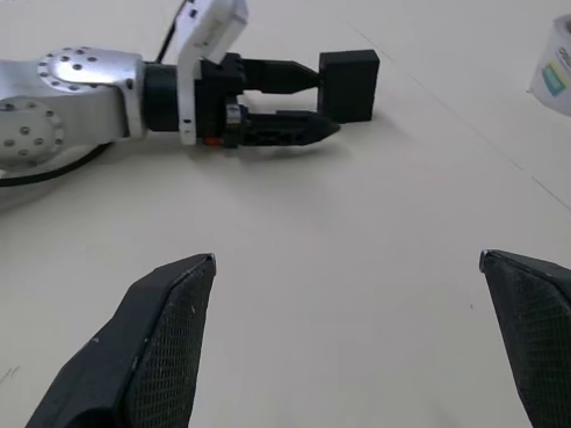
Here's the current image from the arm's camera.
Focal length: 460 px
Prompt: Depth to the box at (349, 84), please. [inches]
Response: 14.1 inches.

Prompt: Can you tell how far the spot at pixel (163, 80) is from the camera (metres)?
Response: Approximately 0.315 metres.

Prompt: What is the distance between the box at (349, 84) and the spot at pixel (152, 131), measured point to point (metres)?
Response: Close to 0.154 metres.

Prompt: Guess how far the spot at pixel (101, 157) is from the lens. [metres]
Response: It's roughly 0.351 metres from the lens.

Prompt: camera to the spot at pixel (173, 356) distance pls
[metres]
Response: About 0.075 metres.

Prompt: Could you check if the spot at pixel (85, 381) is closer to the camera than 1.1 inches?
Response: no

